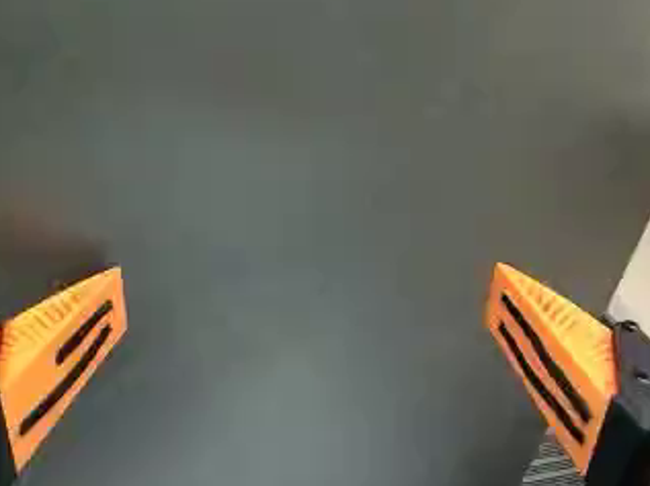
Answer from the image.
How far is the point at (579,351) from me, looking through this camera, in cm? 14.2 centimetres
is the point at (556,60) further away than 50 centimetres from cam Nope
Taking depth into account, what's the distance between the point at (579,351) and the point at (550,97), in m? 0.183 metres
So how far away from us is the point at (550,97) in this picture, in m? 0.274 metres
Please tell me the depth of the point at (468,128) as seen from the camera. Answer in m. 0.251 metres
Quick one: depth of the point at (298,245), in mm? 231 millimetres
